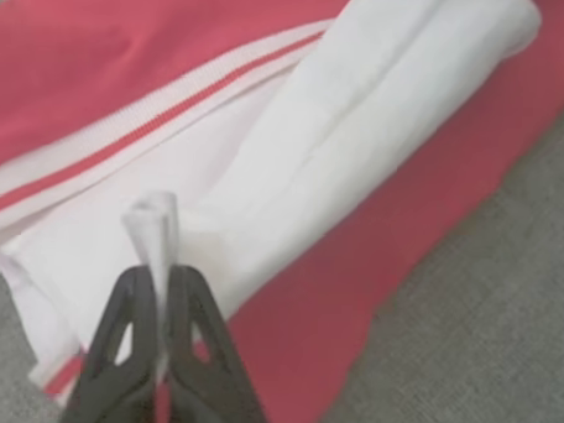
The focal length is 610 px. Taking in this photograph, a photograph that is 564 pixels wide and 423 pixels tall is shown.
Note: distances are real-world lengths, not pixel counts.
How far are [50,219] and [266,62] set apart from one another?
74 millimetres

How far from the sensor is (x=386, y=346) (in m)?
0.167

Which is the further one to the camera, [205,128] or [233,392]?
[205,128]

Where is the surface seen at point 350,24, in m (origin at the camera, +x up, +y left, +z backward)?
(0.044, -0.016, -0.151)

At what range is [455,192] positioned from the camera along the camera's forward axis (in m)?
0.178

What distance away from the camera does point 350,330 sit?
0.157 m

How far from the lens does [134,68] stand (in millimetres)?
169

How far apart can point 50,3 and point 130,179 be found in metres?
0.065

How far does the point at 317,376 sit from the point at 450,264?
54 mm

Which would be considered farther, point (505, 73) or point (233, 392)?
point (505, 73)

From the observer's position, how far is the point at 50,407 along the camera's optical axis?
146mm

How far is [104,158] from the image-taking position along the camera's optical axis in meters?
0.158

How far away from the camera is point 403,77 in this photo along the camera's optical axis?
145mm

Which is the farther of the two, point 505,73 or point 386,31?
point 505,73

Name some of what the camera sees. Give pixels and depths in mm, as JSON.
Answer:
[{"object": "garment", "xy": [308, 9], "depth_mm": 187}]

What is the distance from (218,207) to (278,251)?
0.016 metres

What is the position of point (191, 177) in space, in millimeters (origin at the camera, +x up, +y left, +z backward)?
(9, 23, -153)

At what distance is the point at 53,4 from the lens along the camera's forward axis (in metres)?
0.173
